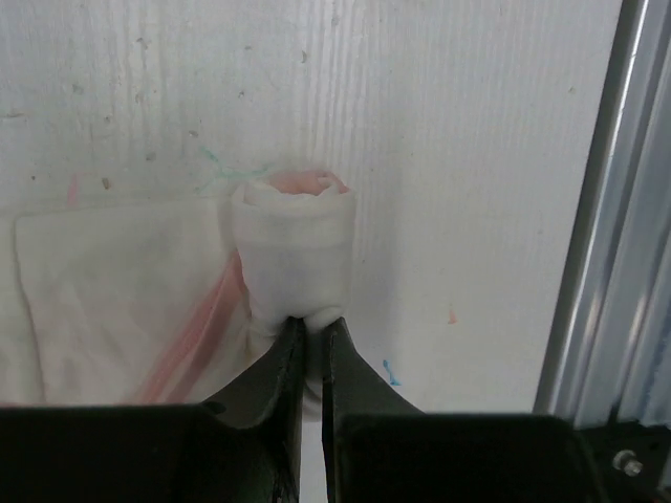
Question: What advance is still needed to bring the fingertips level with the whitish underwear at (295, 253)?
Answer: 0.8 cm

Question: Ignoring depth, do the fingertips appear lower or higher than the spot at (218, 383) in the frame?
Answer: higher

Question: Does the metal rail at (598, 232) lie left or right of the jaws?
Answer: right

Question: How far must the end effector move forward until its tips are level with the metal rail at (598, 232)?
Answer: 5.1 cm

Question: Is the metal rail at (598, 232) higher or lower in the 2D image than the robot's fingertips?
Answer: higher

